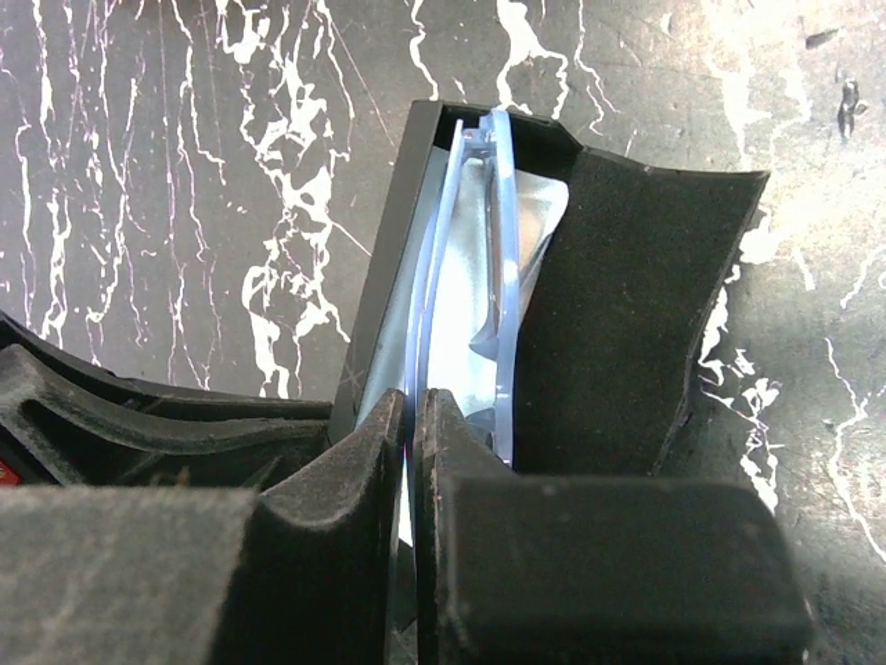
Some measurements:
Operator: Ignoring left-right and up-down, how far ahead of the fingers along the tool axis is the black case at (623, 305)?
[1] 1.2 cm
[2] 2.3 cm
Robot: 2
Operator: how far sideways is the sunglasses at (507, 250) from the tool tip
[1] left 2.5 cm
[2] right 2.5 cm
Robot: 2
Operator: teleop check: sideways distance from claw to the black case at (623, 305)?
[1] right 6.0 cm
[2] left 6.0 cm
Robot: 1
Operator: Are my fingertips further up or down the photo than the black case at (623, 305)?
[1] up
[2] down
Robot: 2
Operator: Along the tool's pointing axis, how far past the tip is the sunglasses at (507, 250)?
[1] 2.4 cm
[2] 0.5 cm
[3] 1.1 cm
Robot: 1
